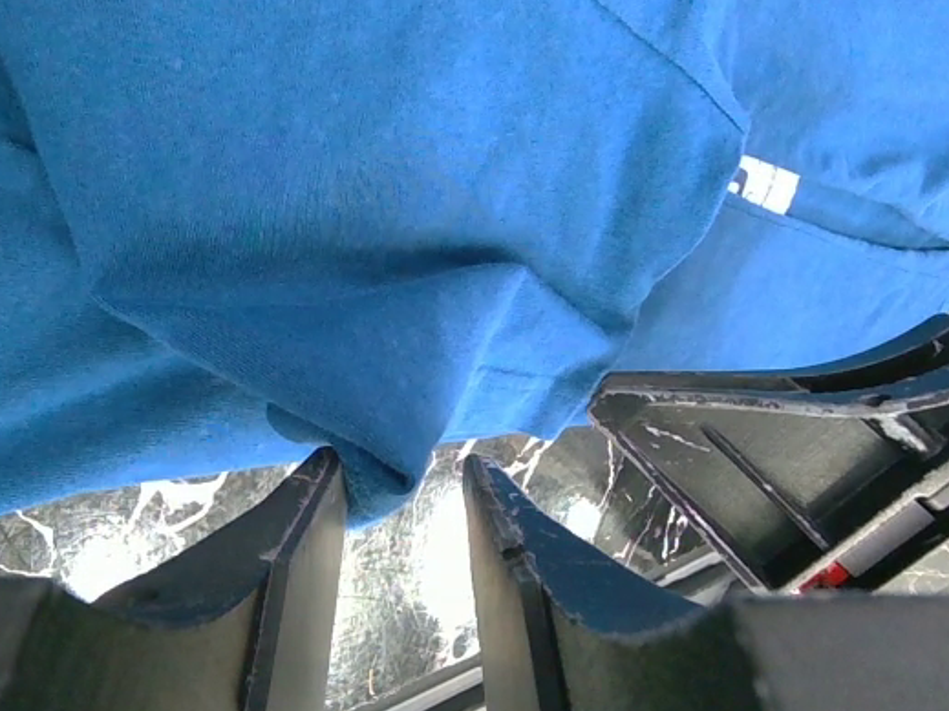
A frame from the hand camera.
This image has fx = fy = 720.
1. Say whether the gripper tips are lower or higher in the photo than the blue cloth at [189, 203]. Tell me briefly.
In the photo, the gripper tips appear lower than the blue cloth at [189, 203].
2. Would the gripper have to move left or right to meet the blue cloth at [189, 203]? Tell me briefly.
The blue cloth at [189, 203] lies to the gripper's left.
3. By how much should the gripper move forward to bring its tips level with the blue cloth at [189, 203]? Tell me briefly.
The approach depth from the fingertips to the blue cloth at [189, 203] is about 1.5 in.
